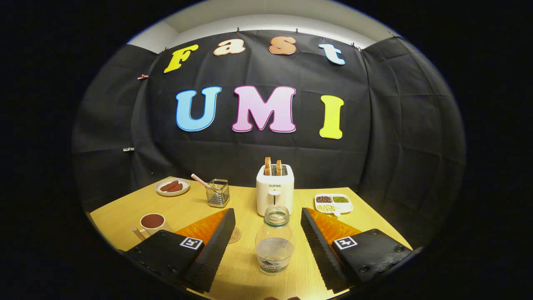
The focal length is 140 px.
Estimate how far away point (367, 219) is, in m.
0.35
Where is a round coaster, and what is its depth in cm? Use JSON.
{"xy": [235, 234], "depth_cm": 32.8}
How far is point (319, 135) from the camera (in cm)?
72.6
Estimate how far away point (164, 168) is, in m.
0.80
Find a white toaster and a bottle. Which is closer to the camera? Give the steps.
White toaster: at (275, 186), depth ~ 41.1 cm
Bottle: at (275, 242), depth ~ 15.6 cm
Compare the depths: 15.6 < 41.1
Answer: bottle
